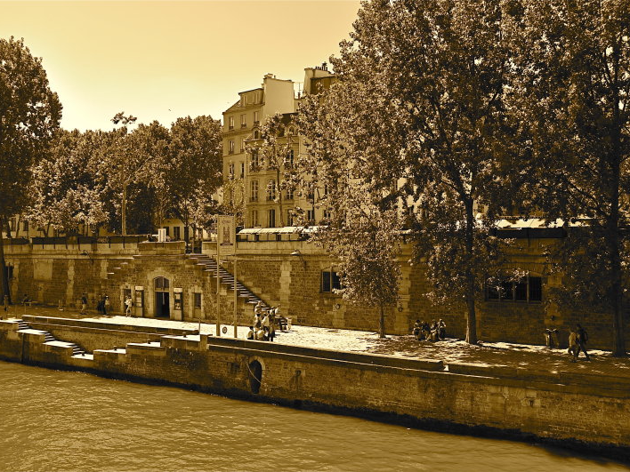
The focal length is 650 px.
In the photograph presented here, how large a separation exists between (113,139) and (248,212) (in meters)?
17.5

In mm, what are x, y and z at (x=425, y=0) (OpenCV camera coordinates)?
(4473, -9526, 26381)

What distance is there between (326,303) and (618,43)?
61.8ft

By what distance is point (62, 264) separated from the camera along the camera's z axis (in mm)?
48607

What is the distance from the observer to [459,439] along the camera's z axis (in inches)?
843

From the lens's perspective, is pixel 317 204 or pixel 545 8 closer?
pixel 545 8

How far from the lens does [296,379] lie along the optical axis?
25538mm

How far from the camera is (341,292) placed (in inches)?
1220

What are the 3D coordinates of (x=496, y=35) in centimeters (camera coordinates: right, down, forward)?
(721, -801, 2607)

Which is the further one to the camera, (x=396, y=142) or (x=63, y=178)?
(x=63, y=178)

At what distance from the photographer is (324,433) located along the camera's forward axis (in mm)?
22166

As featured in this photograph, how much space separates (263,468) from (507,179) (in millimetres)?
13547

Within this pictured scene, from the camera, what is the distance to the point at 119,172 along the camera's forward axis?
196 feet

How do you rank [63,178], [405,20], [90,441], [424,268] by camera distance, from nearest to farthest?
[90,441], [405,20], [424,268], [63,178]

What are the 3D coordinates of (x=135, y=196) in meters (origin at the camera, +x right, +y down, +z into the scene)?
(-18.09, -3.95, 65.38)

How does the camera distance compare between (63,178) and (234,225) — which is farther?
(63,178)

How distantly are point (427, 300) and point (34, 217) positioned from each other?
3751 cm

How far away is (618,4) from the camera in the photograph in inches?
884

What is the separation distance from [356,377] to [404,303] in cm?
883

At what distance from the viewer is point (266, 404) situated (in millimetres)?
26157

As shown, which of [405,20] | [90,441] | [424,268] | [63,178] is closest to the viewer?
[90,441]

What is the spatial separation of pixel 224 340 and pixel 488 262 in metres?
11.5

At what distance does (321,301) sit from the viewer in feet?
116
